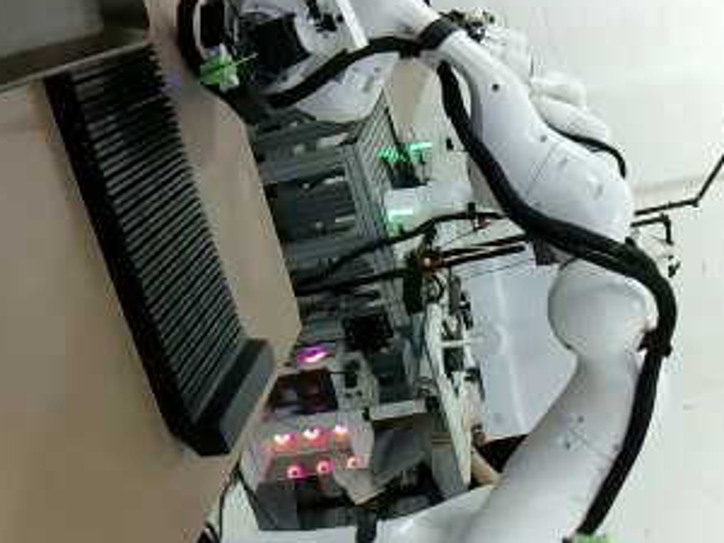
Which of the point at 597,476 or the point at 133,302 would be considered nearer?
the point at 133,302

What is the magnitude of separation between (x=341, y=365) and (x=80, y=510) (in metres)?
2.390

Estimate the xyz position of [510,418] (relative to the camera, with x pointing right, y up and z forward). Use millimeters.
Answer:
(473, -460, 2720)

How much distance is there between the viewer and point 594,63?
4.287 m

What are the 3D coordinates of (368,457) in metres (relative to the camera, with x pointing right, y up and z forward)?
(0.025, -0.659, 3.068)

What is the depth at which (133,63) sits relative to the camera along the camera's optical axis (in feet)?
2.485

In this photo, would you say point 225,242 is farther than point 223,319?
Yes

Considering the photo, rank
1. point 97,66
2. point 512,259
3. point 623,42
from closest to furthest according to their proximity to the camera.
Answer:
point 97,66, point 512,259, point 623,42

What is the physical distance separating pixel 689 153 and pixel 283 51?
398.8 centimetres

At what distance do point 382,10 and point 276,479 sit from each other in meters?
2.492

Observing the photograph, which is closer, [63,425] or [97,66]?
[63,425]

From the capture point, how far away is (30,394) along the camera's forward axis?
21.48 inches

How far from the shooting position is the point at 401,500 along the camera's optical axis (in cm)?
361.6

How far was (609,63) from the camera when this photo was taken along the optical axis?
14.034ft

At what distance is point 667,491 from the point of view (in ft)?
14.397

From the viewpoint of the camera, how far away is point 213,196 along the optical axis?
0.926 m

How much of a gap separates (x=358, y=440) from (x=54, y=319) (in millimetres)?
2507

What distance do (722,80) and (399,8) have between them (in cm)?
384.5

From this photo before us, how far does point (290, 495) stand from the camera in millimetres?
3283

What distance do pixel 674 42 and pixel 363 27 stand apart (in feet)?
12.296

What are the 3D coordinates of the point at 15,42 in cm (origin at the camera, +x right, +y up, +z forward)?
(-20.7, 14.2, 49.1)

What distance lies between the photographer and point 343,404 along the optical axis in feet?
9.934

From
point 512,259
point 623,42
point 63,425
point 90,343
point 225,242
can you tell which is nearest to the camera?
point 63,425
